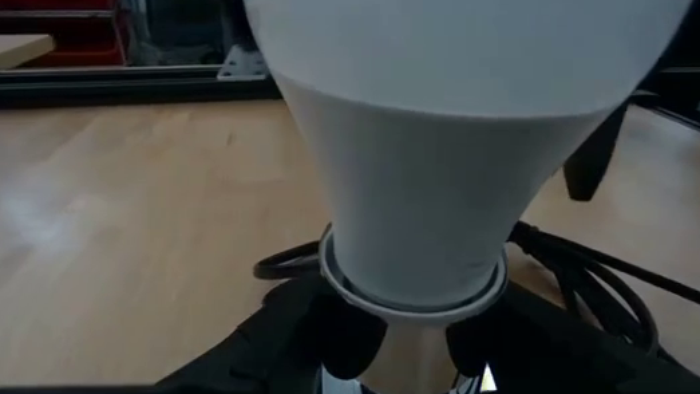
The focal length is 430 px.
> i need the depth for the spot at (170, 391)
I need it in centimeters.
3.6 cm
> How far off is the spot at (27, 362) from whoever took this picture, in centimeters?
16.5 cm
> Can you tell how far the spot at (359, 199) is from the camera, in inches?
2.6 in
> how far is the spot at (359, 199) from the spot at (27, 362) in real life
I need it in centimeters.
17.1 cm
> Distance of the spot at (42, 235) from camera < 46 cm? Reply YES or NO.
YES
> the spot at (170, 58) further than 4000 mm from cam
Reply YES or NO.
NO
